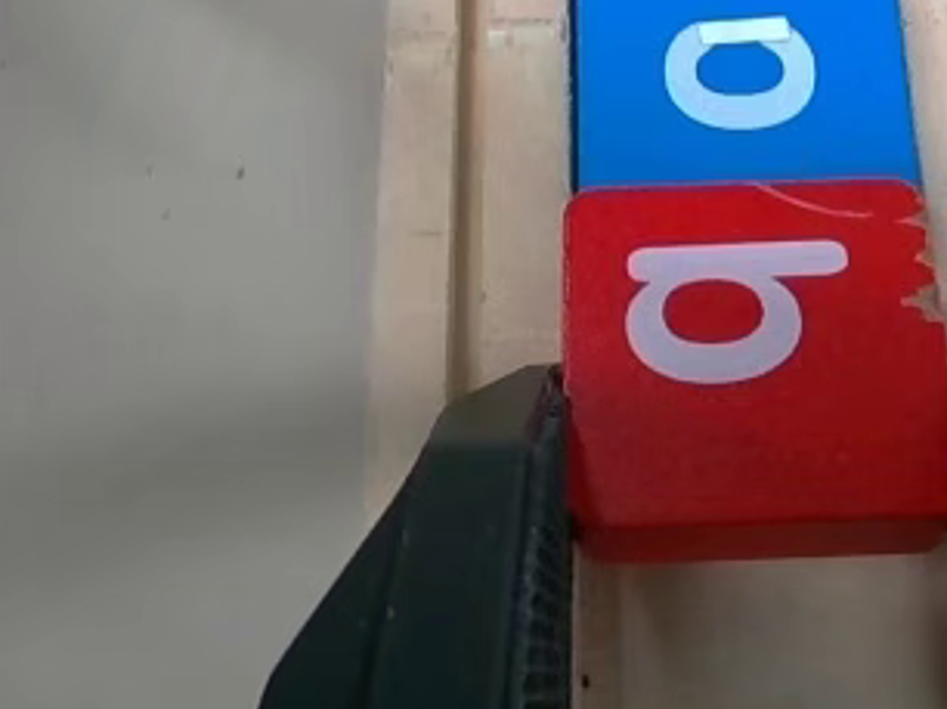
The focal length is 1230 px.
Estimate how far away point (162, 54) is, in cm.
13.2
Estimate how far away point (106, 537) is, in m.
0.111
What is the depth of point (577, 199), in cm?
10.4
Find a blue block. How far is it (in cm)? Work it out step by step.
Position in the image: (738, 60)
Edge pixels: (575, 61), (900, 58)
Size in pixels = √((900 − 575)² + (61 − 58)²) = 325 px
Physical size ≈ 2.9 cm
Depth = focal length × physical size / size in pixels = 1230 × 2.9 / 325 = 11.0 cm
